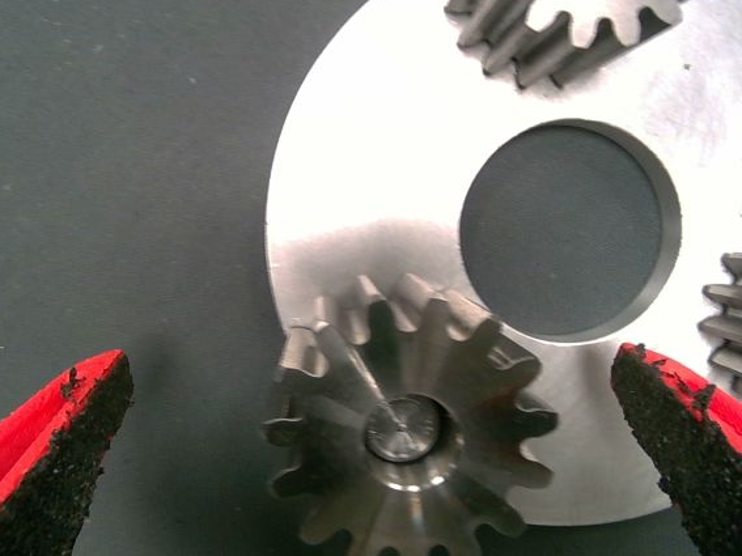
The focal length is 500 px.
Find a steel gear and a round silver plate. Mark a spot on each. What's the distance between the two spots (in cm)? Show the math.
Steel gear: at (408, 412), depth ≈ 8.7 cm
Round silver plate: at (397, 121), depth ≈ 10.9 cm
Offset across the image ≈ 5.5 cm
Depth offset = 10.9 - 8.7 = 2.2 cm
Distance = sqrt(offset across the image^2 + depth offset^2) = sqrt(5.5^2 + 2.2^2) = 5.9 cm
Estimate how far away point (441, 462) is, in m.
0.085
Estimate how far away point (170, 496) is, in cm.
12.2
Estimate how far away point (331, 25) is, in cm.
11.5
